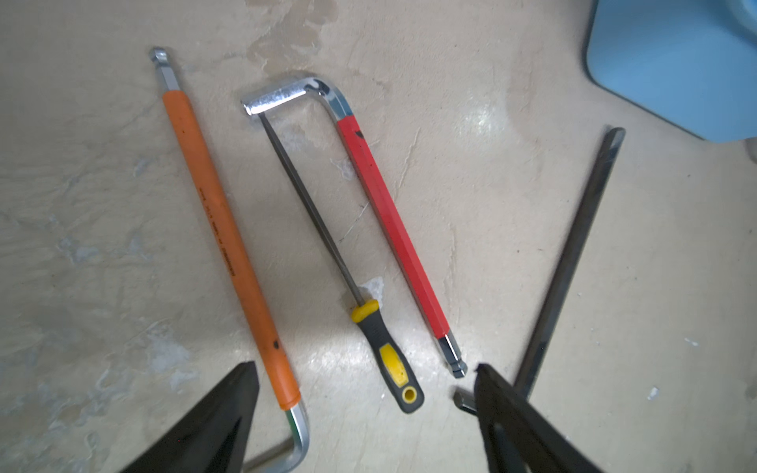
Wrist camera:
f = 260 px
To reach the red-sleeved hex key located at <389, 221>, which way would the orange-sleeved hex key located at <221, 233> need to slide across the image, right or left?
right
To narrow the gap to the red-sleeved hex key located at <389, 221>, which vertical direction should the gripper move in the picture?
up
